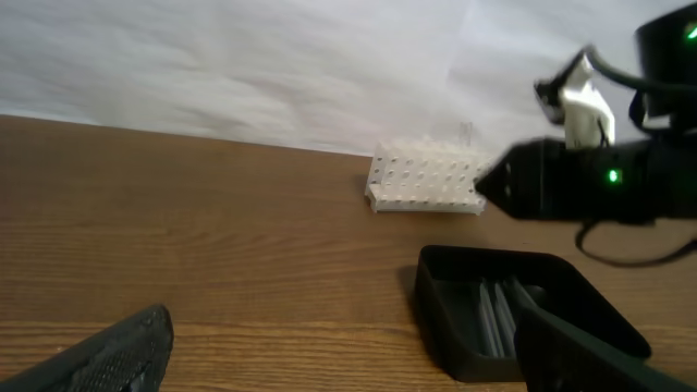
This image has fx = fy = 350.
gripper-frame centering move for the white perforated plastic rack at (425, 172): 9 cm to the right, then 11 cm down
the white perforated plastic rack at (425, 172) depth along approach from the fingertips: 39 cm
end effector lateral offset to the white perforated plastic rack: 9 cm to the right
